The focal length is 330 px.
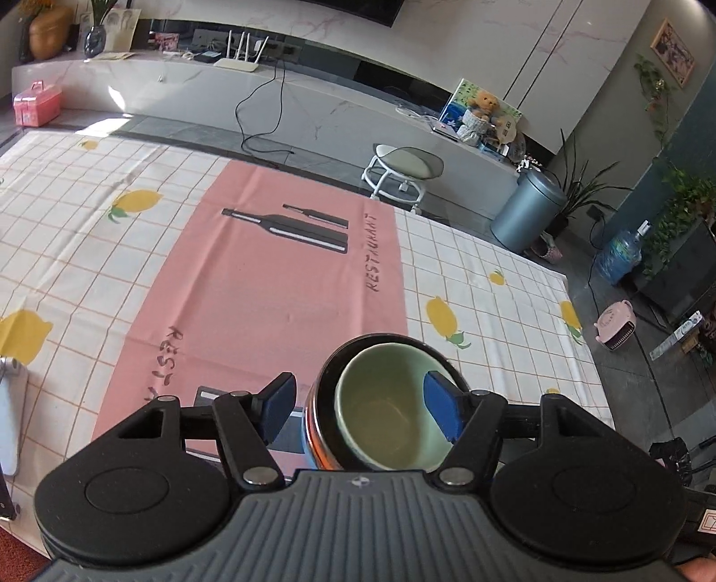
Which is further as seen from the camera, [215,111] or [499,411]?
[215,111]

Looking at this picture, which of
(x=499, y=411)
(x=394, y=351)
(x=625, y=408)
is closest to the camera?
(x=499, y=411)

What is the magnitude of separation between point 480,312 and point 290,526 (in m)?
0.46

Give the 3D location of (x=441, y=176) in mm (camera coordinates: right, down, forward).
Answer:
(396, -589, 1492)

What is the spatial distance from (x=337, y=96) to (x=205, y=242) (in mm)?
1188

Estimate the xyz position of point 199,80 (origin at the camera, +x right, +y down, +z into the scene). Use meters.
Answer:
(-0.707, -0.968, 1.120)

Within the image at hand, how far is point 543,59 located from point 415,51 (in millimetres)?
677

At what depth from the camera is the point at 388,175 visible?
4.042 ft

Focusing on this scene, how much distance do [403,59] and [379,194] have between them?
2.378ft

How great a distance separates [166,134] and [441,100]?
134.2cm

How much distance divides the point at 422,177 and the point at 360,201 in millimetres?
819

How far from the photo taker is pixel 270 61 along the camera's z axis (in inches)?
48.61

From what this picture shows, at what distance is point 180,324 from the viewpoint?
0.28 m

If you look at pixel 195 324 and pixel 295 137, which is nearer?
pixel 195 324

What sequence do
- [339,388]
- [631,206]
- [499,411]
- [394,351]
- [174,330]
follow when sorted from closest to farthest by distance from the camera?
[499,411] < [339,388] < [394,351] < [174,330] < [631,206]

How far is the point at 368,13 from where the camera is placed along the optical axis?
3.380 ft

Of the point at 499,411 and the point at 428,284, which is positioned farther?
the point at 428,284

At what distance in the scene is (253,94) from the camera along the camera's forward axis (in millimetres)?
1195

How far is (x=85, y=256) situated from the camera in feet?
0.91

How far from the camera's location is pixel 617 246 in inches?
72.30

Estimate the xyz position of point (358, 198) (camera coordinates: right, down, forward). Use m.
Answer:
(-0.002, -0.165, 0.533)

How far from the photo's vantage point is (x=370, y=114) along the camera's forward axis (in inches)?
50.61

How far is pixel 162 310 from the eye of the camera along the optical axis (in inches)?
11.21
